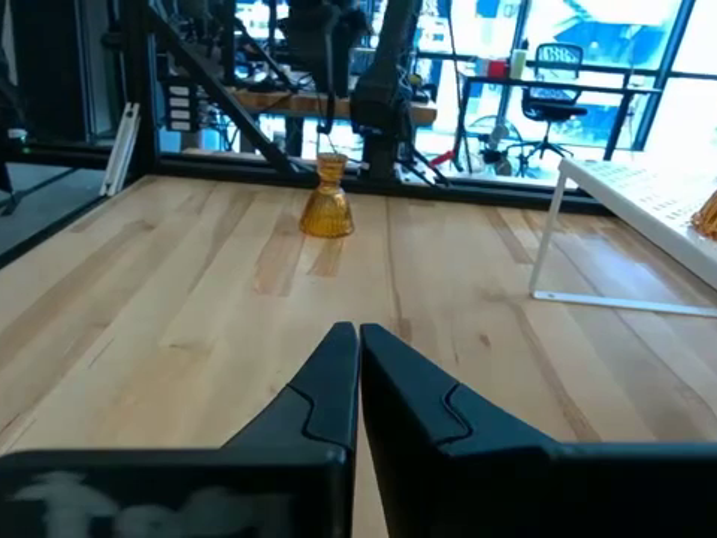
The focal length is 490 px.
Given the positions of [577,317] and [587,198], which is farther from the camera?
[587,198]

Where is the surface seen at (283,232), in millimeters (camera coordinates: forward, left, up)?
(584, 93, 44)

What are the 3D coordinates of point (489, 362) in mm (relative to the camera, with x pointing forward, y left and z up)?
(386, -101, -73)

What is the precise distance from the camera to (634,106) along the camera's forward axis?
333.9 cm

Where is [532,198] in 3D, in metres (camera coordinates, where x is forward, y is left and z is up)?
(0.754, -0.261, 0.107)

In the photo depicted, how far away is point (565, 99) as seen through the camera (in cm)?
319.6

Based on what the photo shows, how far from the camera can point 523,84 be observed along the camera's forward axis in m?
3.116

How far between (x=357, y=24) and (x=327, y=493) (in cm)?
55.5

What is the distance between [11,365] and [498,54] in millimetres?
3366

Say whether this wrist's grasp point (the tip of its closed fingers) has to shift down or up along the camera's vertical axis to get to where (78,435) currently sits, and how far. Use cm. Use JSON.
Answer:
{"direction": "down", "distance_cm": 8.1}

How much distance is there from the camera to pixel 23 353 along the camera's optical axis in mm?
334

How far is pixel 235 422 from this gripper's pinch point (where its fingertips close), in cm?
22.2

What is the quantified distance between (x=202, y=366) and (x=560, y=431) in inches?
9.77

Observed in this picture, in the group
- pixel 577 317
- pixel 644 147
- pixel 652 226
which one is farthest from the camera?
pixel 644 147

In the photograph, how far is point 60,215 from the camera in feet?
1.839

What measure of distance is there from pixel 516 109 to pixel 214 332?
10.585 feet

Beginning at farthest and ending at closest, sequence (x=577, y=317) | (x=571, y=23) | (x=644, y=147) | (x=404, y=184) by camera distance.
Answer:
(x=644, y=147) → (x=571, y=23) → (x=404, y=184) → (x=577, y=317)

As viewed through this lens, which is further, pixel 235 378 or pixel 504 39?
pixel 504 39

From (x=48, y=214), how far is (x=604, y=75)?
11.569 feet

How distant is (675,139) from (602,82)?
2.226 ft

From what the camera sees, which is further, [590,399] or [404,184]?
[404,184]

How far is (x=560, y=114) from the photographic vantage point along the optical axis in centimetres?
319.3

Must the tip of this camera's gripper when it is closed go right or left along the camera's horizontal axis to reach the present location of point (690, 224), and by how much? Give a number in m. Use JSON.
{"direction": "right", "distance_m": 0.192}

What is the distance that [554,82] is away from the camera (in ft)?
10.280

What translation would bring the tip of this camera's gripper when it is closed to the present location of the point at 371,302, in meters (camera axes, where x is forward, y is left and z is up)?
(0.342, -0.008, -0.013)

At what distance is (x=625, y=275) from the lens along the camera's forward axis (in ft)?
1.849

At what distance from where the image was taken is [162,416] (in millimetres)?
297
